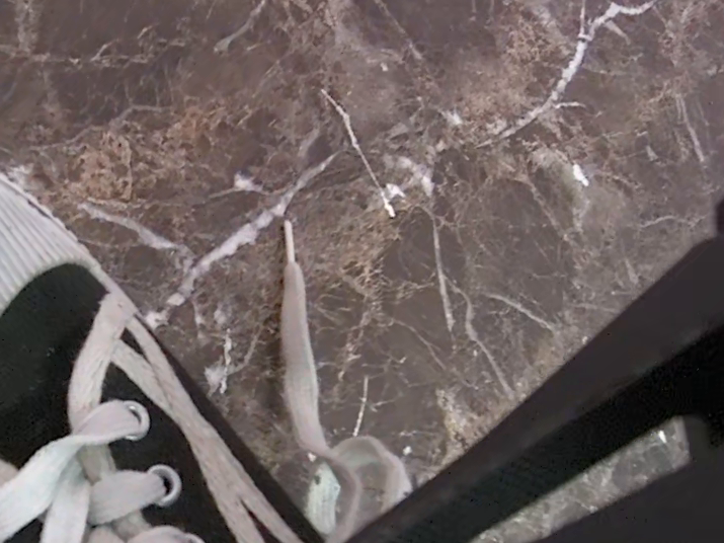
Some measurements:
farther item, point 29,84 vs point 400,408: point 400,408
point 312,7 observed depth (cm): 31.7
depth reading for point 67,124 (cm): 21.3
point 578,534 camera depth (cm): 9.1
